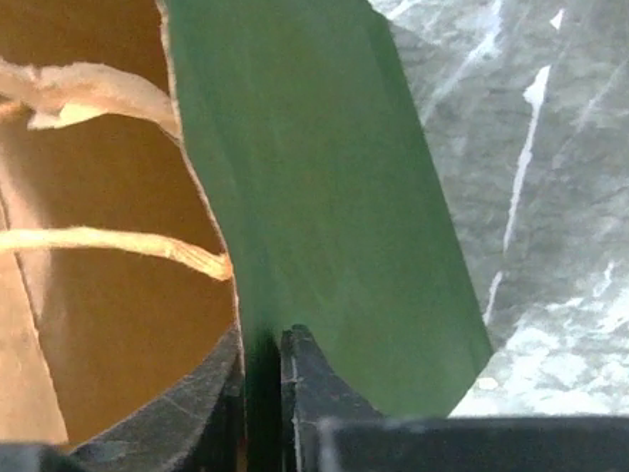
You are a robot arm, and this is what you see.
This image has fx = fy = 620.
Which of these is closer to the viewer: pixel <385, 200> or pixel <371, 293>?

Pixel <371, 293>

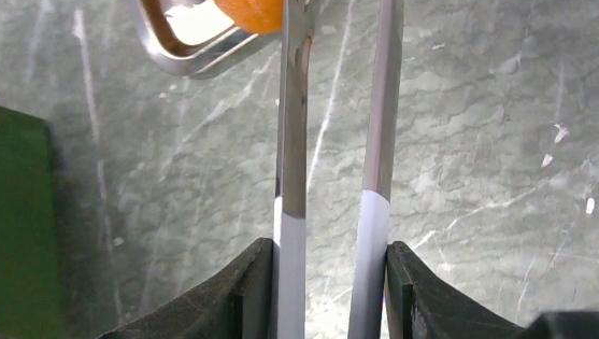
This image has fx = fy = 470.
Which of these is closer to the viewer: pixel <12, 273> or pixel <355, 237>?

Pixel <355, 237>

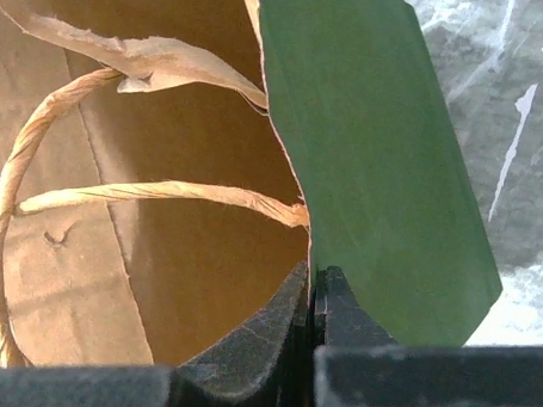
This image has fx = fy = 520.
Which of these is closer to the viewer: pixel <190, 316> or pixel <469, 112>?

Pixel <190, 316>

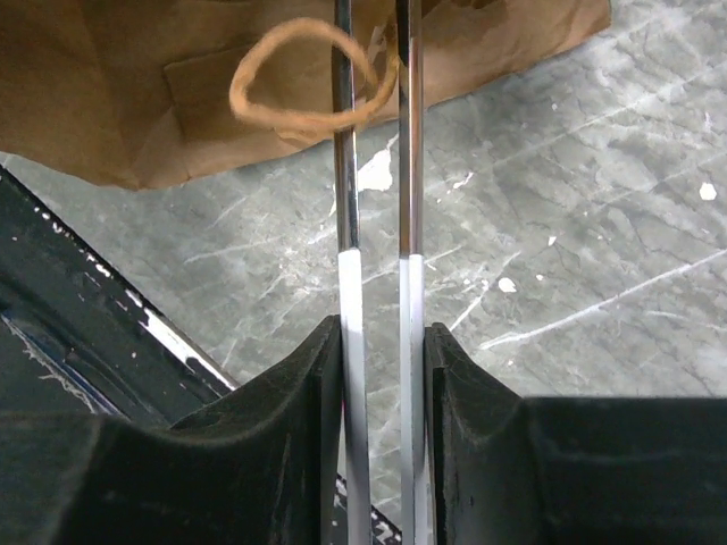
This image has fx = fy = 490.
Which of these is closer to the viewer: pixel <537, 161> or pixel <336, 354>?

Pixel <336, 354>

